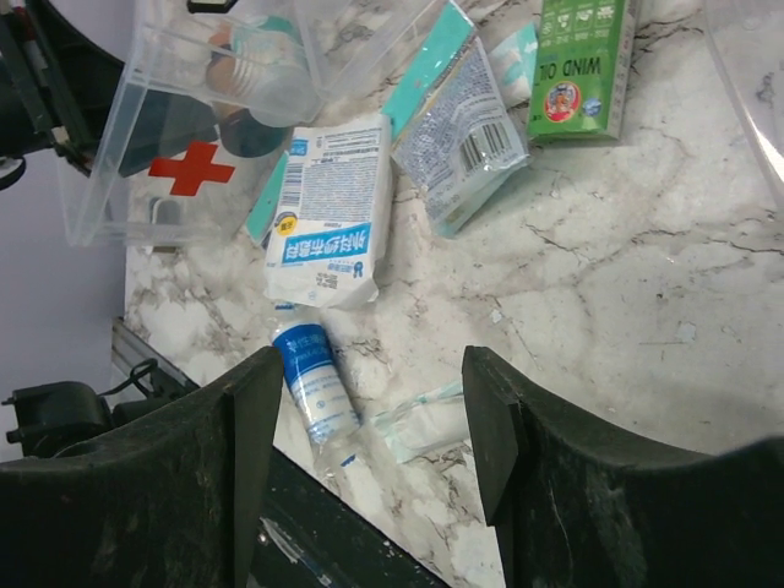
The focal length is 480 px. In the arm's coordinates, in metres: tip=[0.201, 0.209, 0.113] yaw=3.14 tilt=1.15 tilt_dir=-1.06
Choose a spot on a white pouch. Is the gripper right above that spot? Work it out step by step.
White pouch: at (331, 227)
Going straight down, the gripper lands at: (539, 340)
Offset right in the picture ≈ -0.120 m
Offset up in the picture ≈ 0.065 m
Picture right, in the arm's axes = (cos(yaw), sin(yaw)) = (cos(3.14), sin(3.14)) = (-1.000, 0.002)
Picture up, in the arm's axes = (-sin(yaw), cos(yaw)) = (-0.002, -1.000)
Move = offset right · picture right + offset up · picture up = -0.120 · (-1.000, 0.002) + 0.065 · (-0.002, -1.000) = (0.120, -0.065) m
New position = tip + move = (0.201, 0.209) + (0.120, -0.065) = (0.321, 0.144) m
Distance to move = √(0.120² + (-0.065)²) = 0.136 m
Lined up (within 0.02 m)? 0.136 ≥ 0.02, so no
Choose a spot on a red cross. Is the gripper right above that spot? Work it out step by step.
Red cross: at (194, 170)
Going straight down, the gripper lands at: (539, 340)
Offset right in the picture ≈ -0.228 m
Offset up in the picture ≈ 0.115 m
Picture right, in the arm's axes = (cos(yaw), sin(yaw)) = (cos(3.14), sin(3.14)) = (-1.000, 0.002)
Picture up, in the arm's axes = (-sin(yaw), cos(yaw)) = (-0.002, -1.000)
Move = offset right · picture right + offset up · picture up = -0.228 · (-1.000, 0.002) + 0.115 · (-0.002, -1.000) = (0.228, -0.115) m
New position = tip + move = (0.201, 0.209) + (0.228, -0.115) = (0.429, 0.094) m
Distance to move = √(0.228² + (-0.115)²) = 0.255 m
Lined up (within 0.02 m)? 0.255 ≥ 0.02, so no
